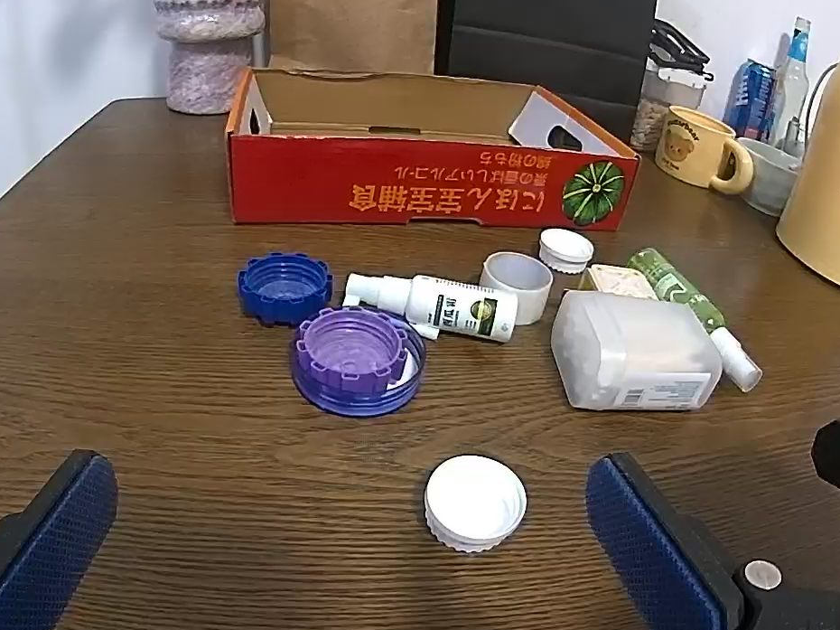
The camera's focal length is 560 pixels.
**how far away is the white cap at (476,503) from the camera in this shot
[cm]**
20.1 centimetres

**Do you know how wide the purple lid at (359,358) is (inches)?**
2.1 inches

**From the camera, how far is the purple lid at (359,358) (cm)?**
26.4 centimetres

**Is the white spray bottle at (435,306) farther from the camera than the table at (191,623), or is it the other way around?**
the white spray bottle

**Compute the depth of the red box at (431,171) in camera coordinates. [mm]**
389 millimetres

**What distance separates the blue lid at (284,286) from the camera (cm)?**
31.9 centimetres

